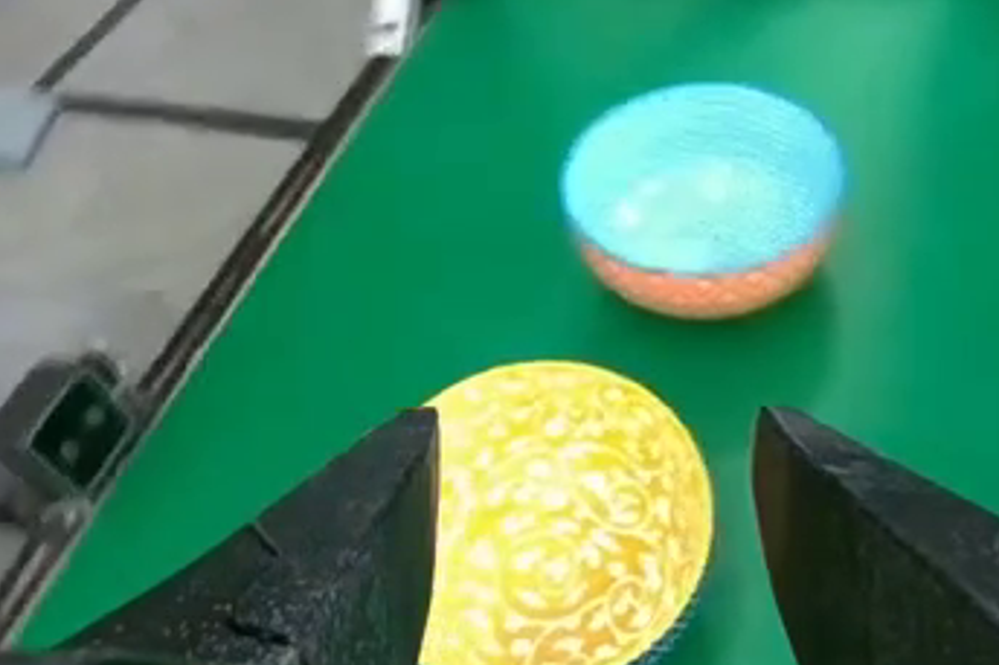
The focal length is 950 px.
the round patterned bowl seen at x=576, y=503 forward distance from tips along the approach axis: 8.7 inches.
the round patterned bowl seen at x=576, y=503 vert. offset from the tool axis, wrist cam: Down: 5.7 inches.
